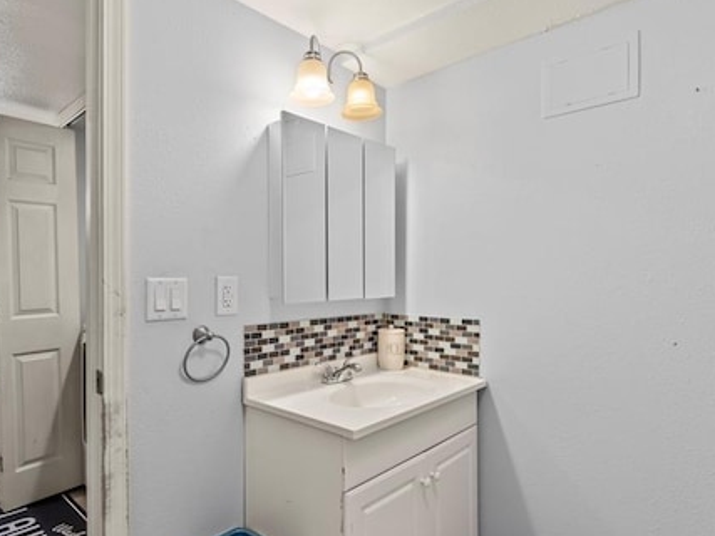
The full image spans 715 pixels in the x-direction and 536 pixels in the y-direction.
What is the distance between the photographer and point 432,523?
1610 millimetres

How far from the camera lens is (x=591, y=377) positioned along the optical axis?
1640 millimetres

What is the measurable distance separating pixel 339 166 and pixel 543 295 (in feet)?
2.94

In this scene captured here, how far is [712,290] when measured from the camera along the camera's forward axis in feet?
4.72

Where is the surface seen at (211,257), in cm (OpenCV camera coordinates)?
(-47, -3, 146)

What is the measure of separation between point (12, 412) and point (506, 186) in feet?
8.51

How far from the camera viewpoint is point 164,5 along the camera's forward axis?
1.34m

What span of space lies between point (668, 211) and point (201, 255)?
1.45m

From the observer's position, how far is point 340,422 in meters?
1.30

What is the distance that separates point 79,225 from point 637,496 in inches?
113

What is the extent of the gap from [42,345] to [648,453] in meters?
2.75

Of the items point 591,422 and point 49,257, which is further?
point 49,257

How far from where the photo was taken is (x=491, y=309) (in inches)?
73.3

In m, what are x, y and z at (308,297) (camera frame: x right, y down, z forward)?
(-0.18, 0.11, 1.69)

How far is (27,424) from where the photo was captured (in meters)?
2.32

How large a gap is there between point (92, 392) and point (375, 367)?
3.87ft

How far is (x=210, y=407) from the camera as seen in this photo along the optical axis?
145 cm

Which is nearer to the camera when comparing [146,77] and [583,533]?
[146,77]

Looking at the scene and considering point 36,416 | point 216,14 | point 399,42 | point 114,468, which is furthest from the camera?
point 36,416

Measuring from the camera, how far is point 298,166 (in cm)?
166

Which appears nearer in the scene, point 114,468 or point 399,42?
point 114,468

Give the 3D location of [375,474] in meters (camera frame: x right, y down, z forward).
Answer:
(0.05, 0.61, 1.38)

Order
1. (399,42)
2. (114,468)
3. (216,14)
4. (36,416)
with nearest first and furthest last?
(114,468), (216,14), (399,42), (36,416)
